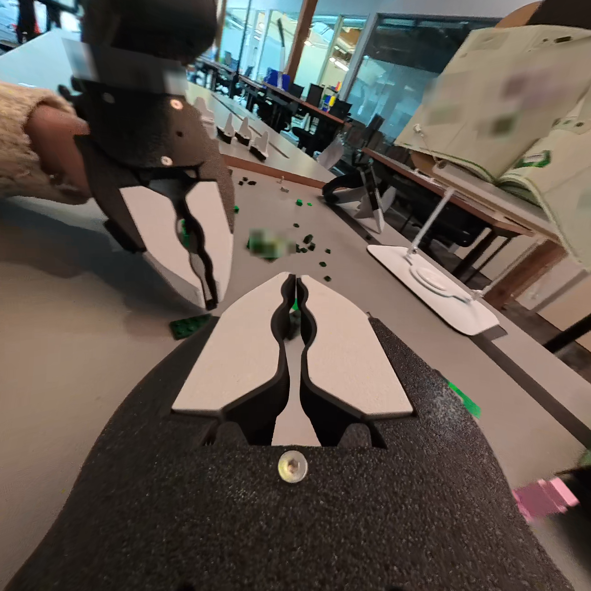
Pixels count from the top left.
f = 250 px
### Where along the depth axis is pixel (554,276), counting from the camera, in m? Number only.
2.718

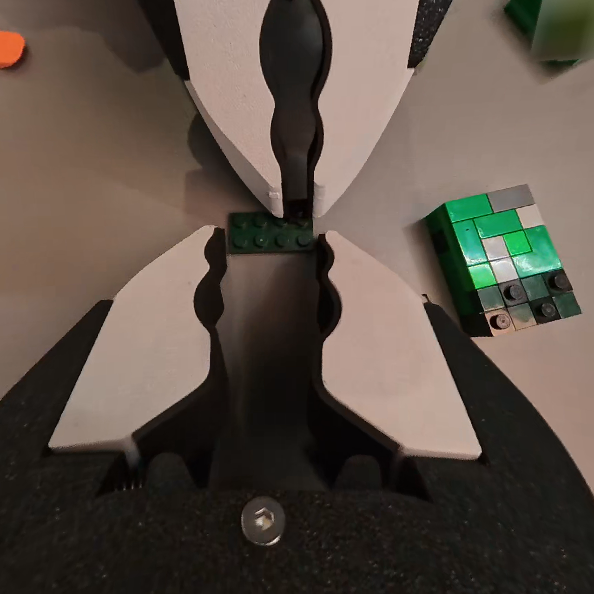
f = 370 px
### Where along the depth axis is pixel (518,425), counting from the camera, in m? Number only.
0.072

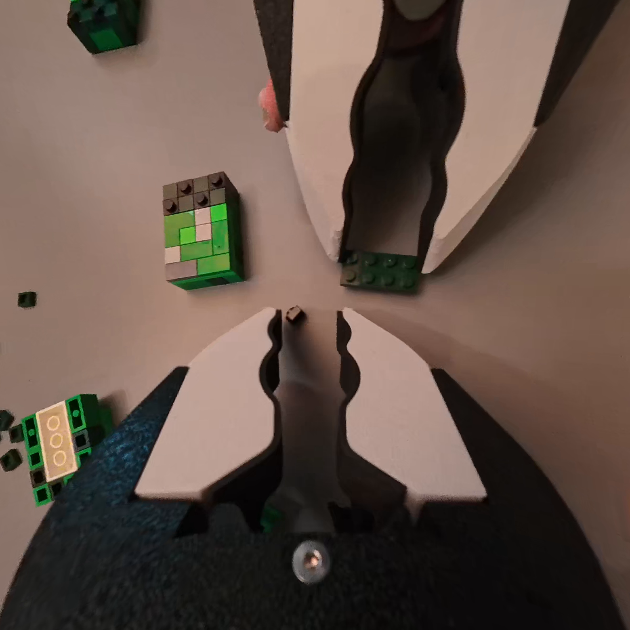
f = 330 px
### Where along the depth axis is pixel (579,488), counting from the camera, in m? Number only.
0.119

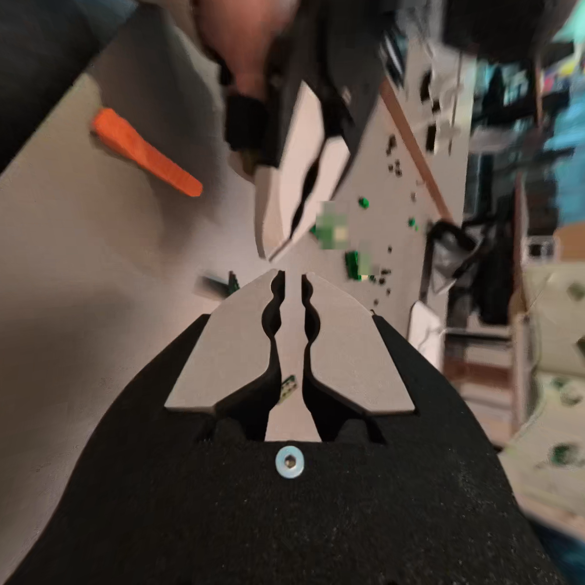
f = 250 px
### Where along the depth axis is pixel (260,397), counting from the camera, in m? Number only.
0.069

